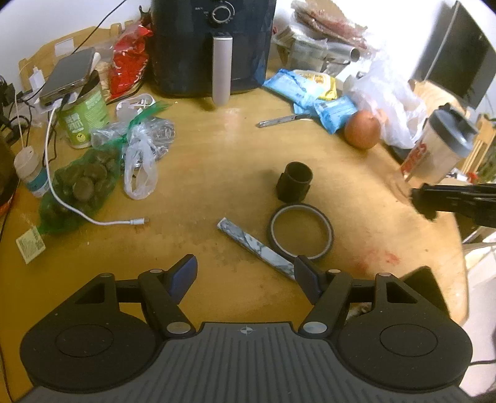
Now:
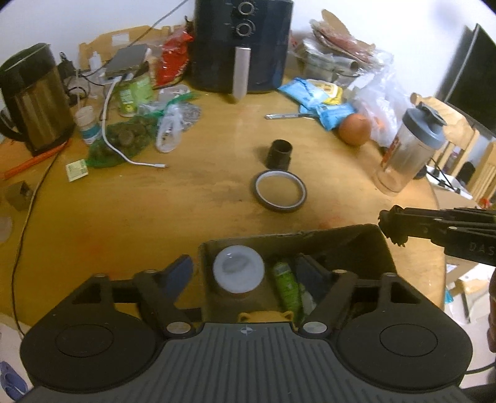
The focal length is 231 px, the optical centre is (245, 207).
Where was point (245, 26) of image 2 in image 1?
[223, 9]
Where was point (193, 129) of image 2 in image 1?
[170, 155]
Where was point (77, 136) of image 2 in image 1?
[24, 186]
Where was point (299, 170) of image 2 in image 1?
[316, 196]
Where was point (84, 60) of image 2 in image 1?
[25, 80]
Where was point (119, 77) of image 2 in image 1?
[60, 101]
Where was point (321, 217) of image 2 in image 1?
[354, 255]
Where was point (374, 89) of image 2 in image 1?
[378, 80]
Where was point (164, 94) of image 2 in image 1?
[123, 109]
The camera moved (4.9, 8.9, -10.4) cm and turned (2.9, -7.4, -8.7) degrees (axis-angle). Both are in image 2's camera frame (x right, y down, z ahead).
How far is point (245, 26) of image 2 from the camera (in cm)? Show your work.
Match in image 1: (223, 9)
Lens distortion: too large to triangulate
Depth ≈ 40.3 cm
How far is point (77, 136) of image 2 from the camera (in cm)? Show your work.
Match in image 1: (24, 186)
Lens distortion: too large to triangulate
Depth ≈ 43.2 cm
